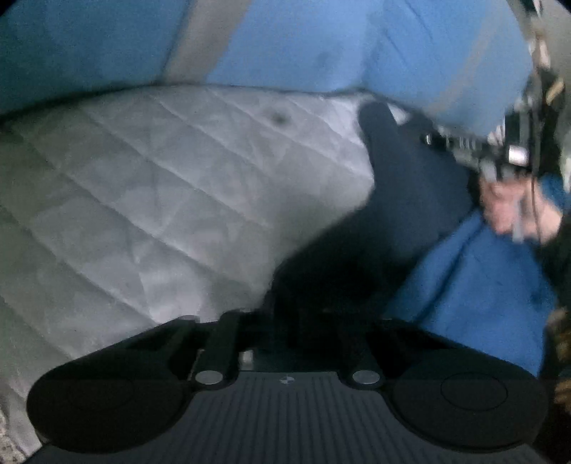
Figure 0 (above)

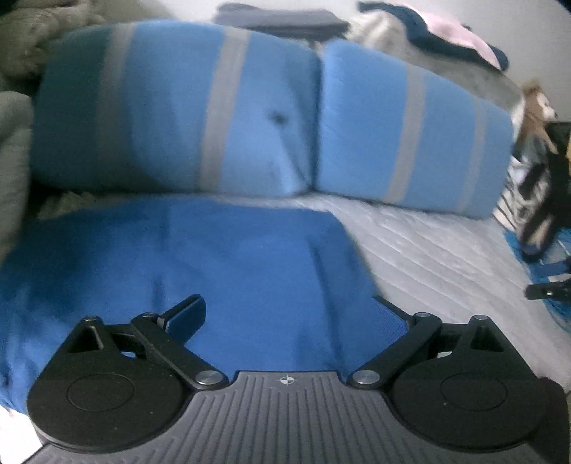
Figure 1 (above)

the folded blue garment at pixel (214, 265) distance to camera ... 29 centimetres
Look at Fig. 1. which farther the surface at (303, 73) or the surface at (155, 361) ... The surface at (303, 73)
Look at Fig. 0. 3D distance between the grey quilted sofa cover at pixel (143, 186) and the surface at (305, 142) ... 14 centimetres
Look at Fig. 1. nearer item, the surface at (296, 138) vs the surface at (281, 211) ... The surface at (281, 211)
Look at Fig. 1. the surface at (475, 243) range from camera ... 47 centimetres
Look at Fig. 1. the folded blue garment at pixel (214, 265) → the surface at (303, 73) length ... 35 centimetres
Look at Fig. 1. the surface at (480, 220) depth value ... 56 centimetres
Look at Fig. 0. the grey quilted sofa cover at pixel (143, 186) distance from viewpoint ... 15 centimetres
